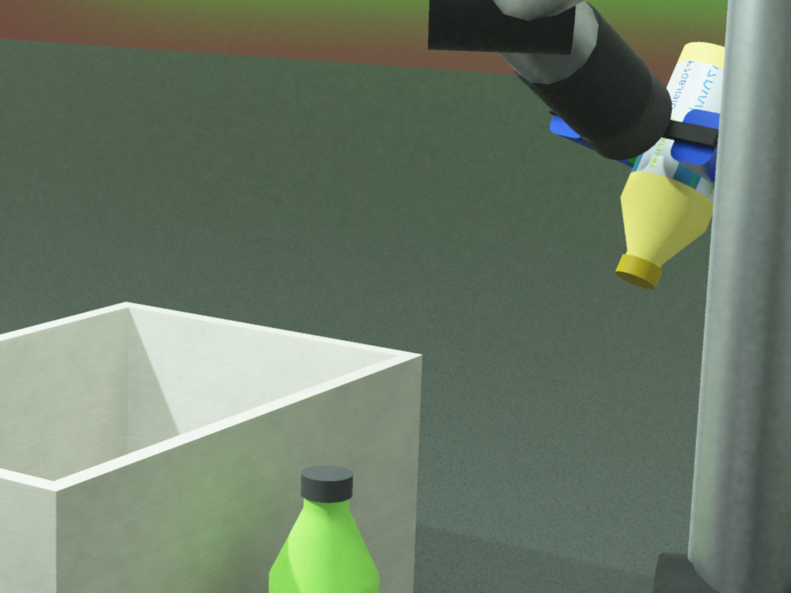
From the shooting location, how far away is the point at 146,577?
3.582 ft

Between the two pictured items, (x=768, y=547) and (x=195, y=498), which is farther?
(x=195, y=498)

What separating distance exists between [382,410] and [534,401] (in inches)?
30.93

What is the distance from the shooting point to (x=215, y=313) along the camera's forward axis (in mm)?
2420

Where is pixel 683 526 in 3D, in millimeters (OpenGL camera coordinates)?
(249, -200, -1674)

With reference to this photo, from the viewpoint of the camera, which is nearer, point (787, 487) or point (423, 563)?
point (787, 487)

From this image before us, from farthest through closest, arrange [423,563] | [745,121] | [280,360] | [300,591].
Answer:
[423,563] > [280,360] > [300,591] > [745,121]

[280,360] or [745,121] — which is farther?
[280,360]

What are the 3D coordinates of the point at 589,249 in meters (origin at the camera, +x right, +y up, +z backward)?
(0.294, 0.071, -2.936)

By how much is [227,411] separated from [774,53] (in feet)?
2.018

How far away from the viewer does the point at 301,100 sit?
4750 millimetres

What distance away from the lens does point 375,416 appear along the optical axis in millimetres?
1288

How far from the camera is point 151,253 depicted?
9.141ft

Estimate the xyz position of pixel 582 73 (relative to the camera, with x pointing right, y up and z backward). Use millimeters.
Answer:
(115, 137, -1189)

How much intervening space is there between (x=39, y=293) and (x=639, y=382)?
0.817 m

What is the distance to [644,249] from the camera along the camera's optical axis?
1.335 metres

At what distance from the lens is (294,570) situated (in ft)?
3.616

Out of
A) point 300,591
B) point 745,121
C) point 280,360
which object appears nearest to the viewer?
point 745,121

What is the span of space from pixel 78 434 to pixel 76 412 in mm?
17

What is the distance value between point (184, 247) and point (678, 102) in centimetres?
158.3

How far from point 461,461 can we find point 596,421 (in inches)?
8.33

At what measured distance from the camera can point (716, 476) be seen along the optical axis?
973 mm

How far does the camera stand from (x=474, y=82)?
210.11 inches
